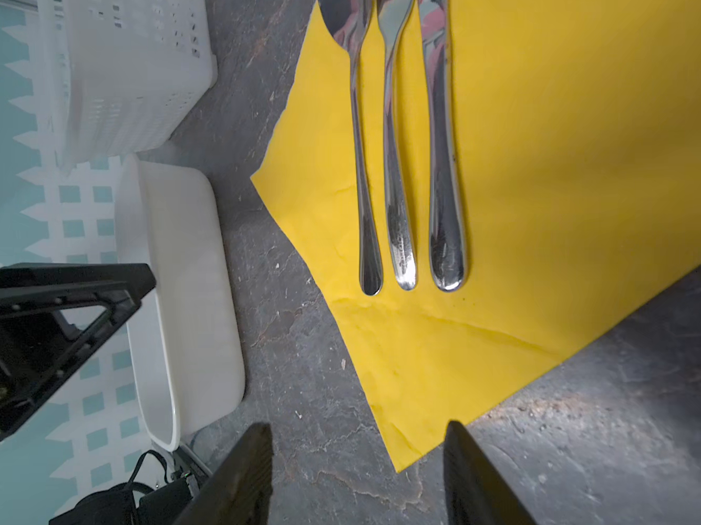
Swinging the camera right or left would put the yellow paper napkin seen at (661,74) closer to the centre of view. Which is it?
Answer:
Right
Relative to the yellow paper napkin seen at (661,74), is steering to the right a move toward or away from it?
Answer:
Toward
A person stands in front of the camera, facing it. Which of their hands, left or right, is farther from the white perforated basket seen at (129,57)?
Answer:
Left
